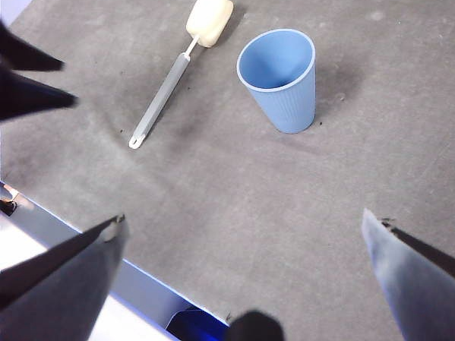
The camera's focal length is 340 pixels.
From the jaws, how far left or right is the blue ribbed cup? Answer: Right by 1.3 inches.
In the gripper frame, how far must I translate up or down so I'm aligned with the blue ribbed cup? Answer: Up by 1.1 inches.
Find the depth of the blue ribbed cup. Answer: Around 16.0 inches.
